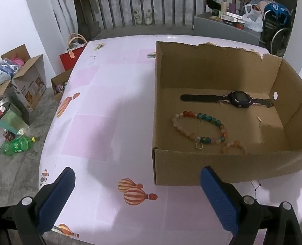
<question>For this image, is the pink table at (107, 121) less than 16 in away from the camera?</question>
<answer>yes</answer>
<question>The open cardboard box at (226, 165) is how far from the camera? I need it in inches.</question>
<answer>5.4 in</answer>
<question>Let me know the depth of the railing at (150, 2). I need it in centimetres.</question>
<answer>168.8 cm</answer>
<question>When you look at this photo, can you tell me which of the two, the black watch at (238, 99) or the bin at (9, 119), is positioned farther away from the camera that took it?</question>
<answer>the bin</answer>
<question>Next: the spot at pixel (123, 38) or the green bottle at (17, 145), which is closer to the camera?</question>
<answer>the spot at pixel (123, 38)</answer>
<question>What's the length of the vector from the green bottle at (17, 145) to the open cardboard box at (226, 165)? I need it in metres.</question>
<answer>1.092 m</answer>
